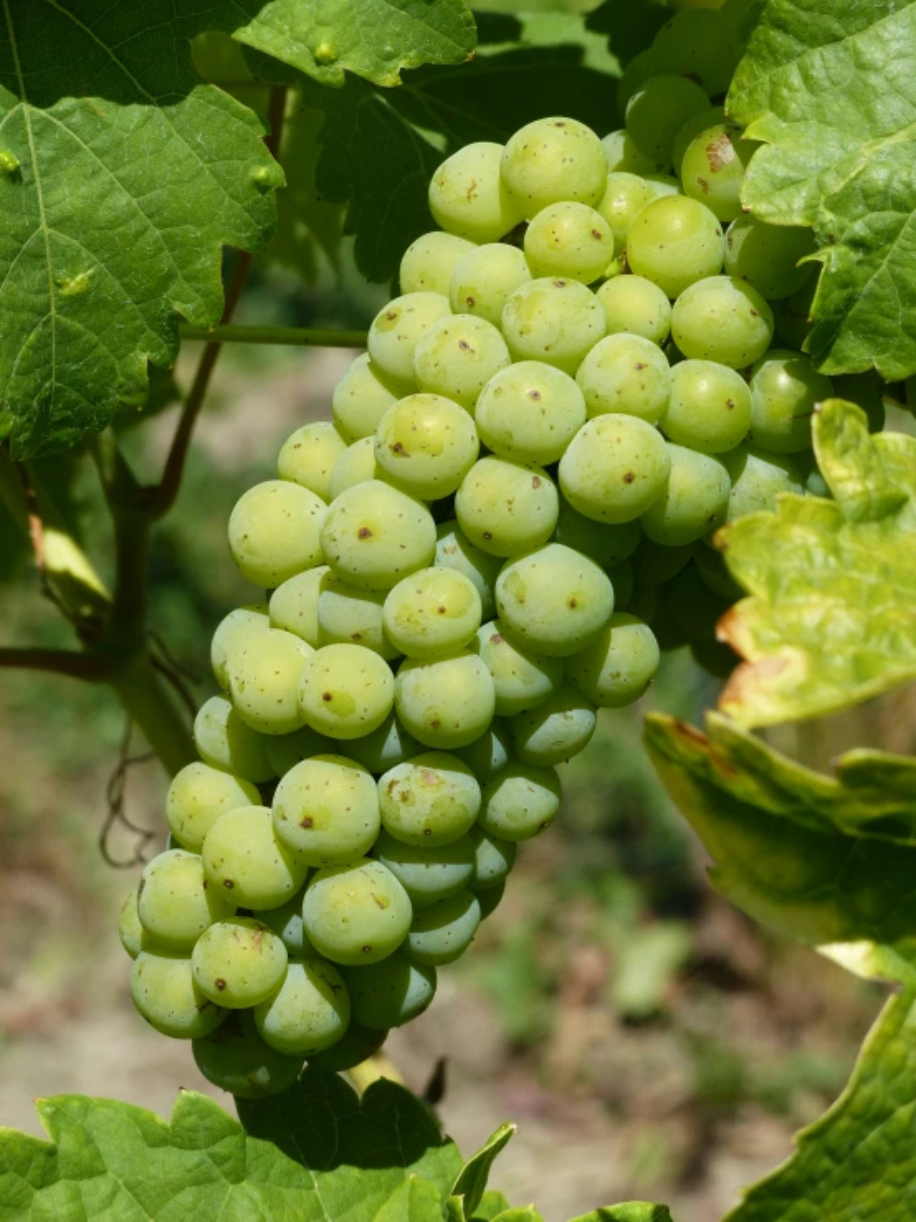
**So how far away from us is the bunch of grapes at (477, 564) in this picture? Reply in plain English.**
Measured from the camera, the bunch of grapes at (477, 564) is 26.9 cm away.

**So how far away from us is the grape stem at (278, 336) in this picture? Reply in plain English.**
Measured from the camera, the grape stem at (278, 336) is 31.7 cm away.

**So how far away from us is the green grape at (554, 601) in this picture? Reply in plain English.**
Measured from the camera, the green grape at (554, 601) is 26.0 cm away.

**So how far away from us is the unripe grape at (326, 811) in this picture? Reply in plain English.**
Measured from the camera, the unripe grape at (326, 811) is 26.1 cm away.

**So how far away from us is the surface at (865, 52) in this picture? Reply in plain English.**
Measured from the camera, the surface at (865, 52) is 26.6 cm away.

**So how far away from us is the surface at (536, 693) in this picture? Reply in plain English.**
Measured from the camera, the surface at (536, 693) is 26.6 cm away.

